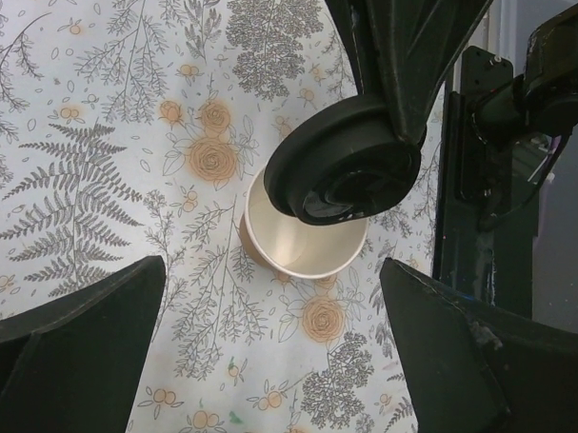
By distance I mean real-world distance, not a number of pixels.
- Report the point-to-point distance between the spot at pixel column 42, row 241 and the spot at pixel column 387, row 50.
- About 27.1 centimetres, straight-line.
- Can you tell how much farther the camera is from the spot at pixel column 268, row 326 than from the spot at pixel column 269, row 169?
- The spot at pixel column 268, row 326 is 13.3 centimetres farther back.
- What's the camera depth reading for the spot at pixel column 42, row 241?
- Estimated at 27.4 centimetres.
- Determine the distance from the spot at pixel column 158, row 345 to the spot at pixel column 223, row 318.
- Roughly 5.4 centimetres in a straight line.
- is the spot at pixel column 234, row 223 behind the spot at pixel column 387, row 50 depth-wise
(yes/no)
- Yes.
